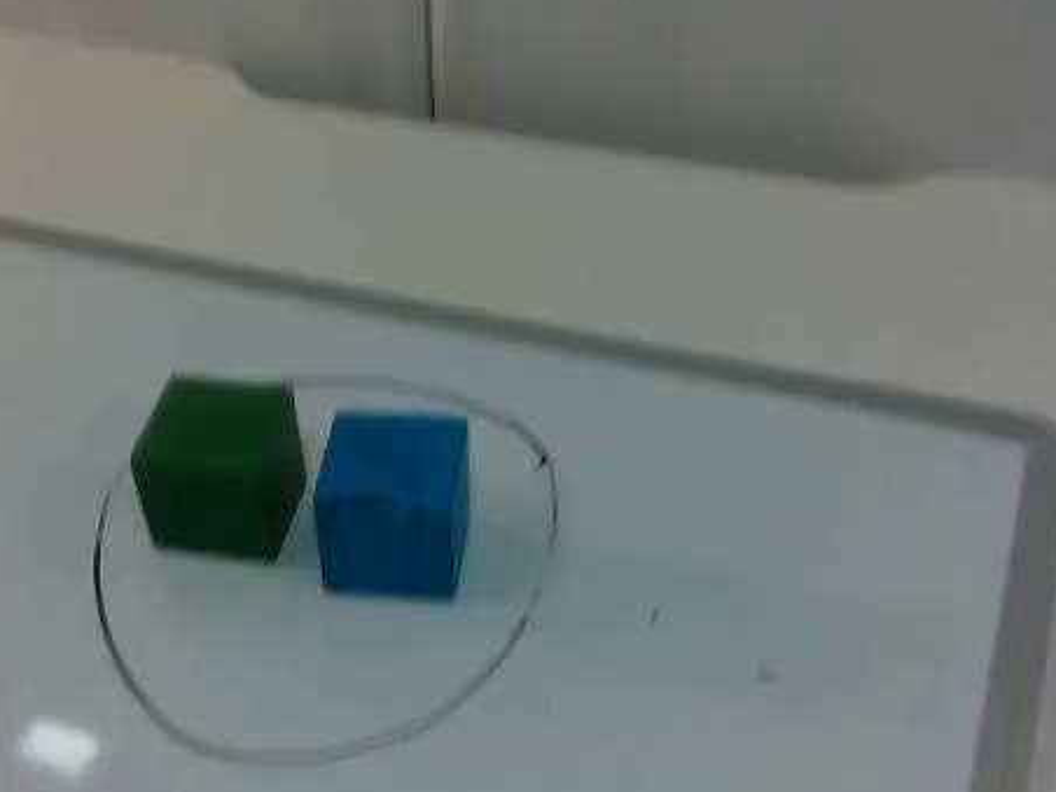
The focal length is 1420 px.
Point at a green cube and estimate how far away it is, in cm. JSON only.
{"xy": [218, 459], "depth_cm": 50.0}
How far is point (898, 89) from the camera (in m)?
0.701
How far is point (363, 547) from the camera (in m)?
0.495
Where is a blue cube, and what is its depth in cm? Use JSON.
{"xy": [396, 470], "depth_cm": 48.6}
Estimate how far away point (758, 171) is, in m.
0.759
